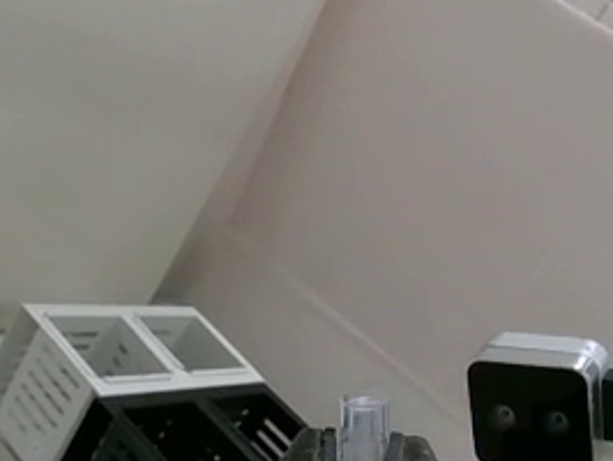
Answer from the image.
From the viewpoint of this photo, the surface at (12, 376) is 70.7 centimeters away.
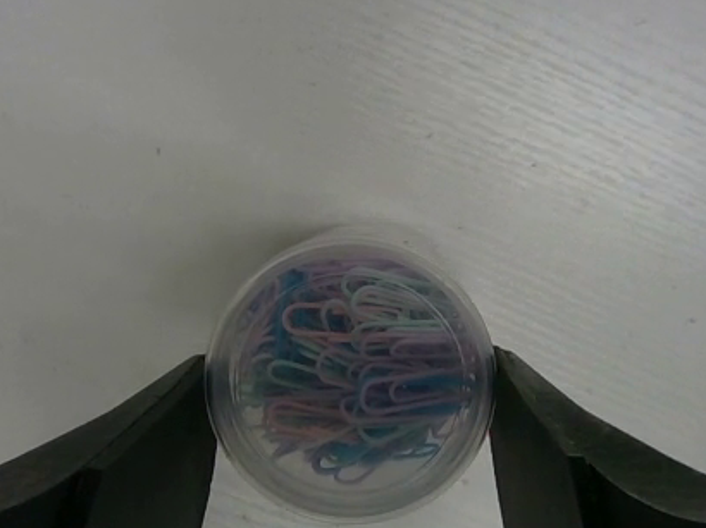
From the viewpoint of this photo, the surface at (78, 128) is 19.1 centimeters away.
